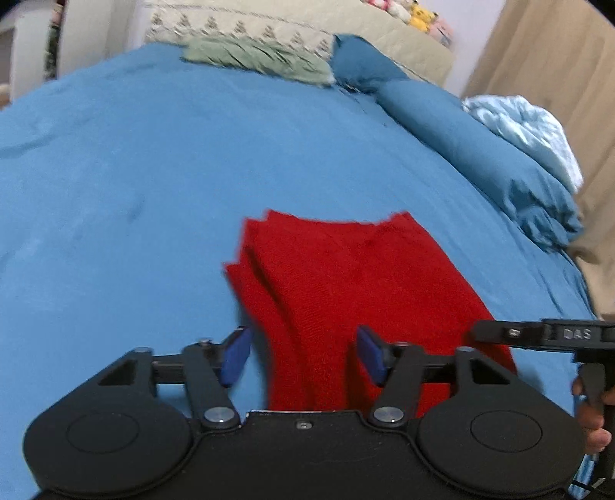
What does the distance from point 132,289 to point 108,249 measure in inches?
1.85

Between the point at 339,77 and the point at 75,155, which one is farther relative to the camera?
the point at 339,77

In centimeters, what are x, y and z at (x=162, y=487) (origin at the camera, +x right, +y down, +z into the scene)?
(-2.6, 4.1, 3.6)

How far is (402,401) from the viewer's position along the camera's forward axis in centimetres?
6.6

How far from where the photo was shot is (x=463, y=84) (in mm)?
1188

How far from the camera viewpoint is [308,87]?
93.7 cm

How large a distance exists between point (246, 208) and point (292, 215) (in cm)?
4.9

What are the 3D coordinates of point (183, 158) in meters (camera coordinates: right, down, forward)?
(-0.152, -0.136, 0.320)

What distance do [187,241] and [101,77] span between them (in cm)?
70.7

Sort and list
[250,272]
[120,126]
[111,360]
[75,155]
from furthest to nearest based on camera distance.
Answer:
[120,126] → [75,155] → [250,272] → [111,360]

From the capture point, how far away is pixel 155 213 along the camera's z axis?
237 mm

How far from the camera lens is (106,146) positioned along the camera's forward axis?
0.289 meters

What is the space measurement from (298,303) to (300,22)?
1.556 metres

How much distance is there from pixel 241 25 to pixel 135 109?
44.91 inches

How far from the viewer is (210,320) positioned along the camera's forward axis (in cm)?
18.5

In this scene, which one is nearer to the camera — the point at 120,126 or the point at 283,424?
the point at 283,424

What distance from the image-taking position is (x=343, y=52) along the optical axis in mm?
1130

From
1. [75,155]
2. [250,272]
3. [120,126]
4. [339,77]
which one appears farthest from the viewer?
[339,77]

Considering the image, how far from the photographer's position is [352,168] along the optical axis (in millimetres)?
464

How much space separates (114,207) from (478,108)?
1060mm

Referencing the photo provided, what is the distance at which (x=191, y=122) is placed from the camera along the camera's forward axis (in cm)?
41.2

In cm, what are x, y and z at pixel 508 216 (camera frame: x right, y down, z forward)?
(50.8, -12.2, 56.1)

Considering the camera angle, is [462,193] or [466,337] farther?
[462,193]
